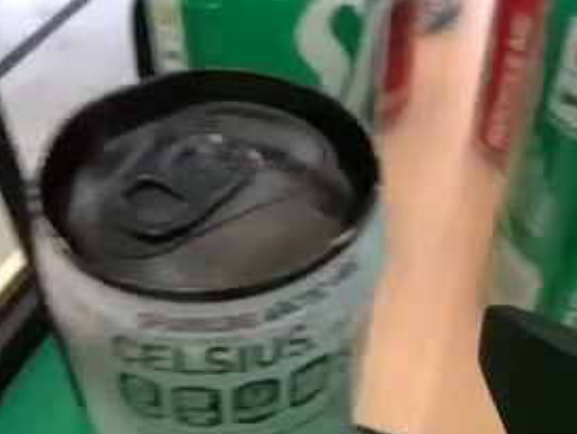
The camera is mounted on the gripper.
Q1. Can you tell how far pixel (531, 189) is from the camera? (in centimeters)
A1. 18.1 cm

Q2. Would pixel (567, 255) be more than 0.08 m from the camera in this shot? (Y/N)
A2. Y

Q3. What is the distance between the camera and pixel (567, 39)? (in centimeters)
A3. 15.3 cm

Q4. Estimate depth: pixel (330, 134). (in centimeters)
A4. 10.7 cm

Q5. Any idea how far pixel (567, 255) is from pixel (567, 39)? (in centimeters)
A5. 5.5 cm

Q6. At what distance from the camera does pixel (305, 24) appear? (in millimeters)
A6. 163 mm

